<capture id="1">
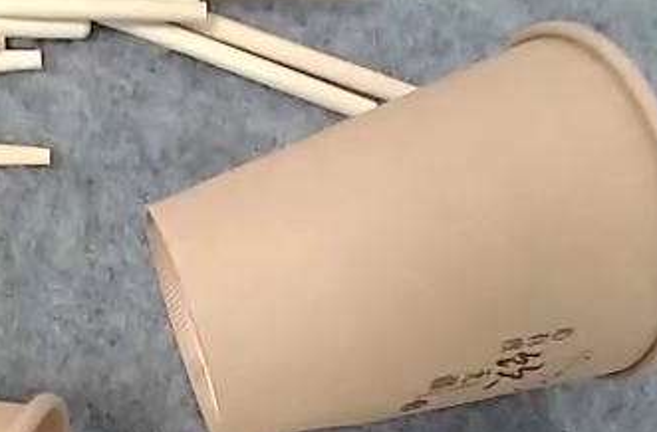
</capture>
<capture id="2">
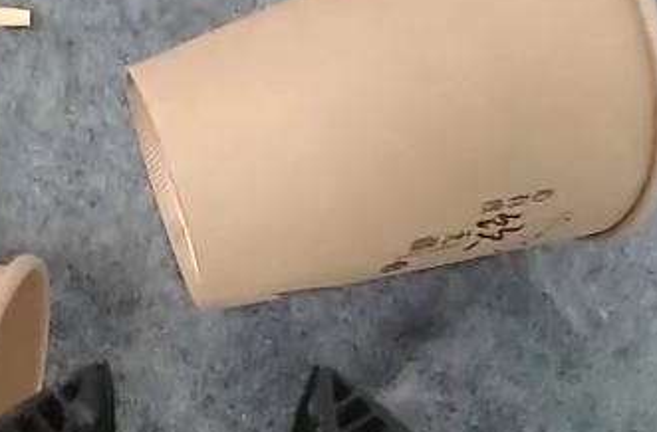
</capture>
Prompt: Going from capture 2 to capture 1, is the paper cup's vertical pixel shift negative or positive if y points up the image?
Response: negative

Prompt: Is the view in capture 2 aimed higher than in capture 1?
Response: no

